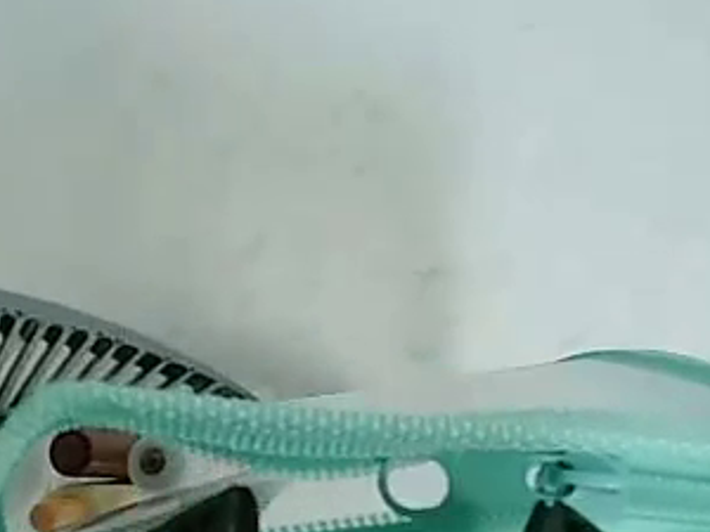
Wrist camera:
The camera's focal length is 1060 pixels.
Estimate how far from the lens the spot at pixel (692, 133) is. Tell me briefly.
The depth is 351 mm.
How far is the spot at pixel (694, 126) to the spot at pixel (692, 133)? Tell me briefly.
That's roughly 3 mm.
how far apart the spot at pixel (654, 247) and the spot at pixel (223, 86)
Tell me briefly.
Approximately 143 mm.
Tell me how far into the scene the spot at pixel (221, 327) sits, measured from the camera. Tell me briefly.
That's 309 mm.
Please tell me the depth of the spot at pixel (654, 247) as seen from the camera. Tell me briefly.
Depth: 341 mm.
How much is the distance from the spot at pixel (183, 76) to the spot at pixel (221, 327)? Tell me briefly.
Just about 77 mm.
